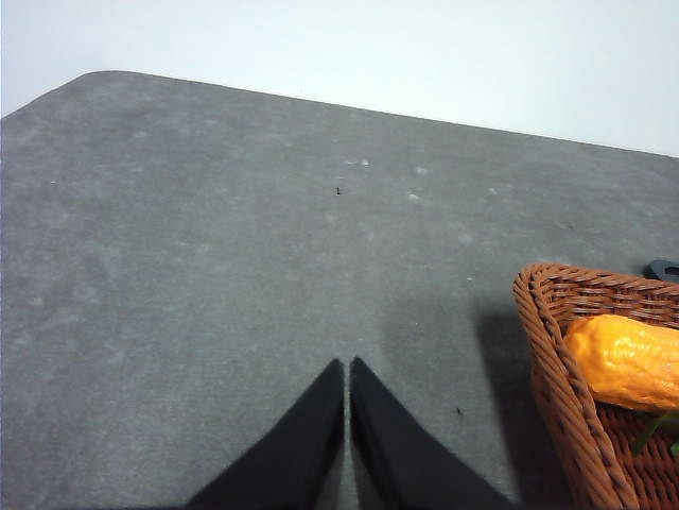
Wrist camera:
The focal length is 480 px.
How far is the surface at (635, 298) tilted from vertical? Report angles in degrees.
~14 deg
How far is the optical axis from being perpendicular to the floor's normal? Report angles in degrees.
~33 deg
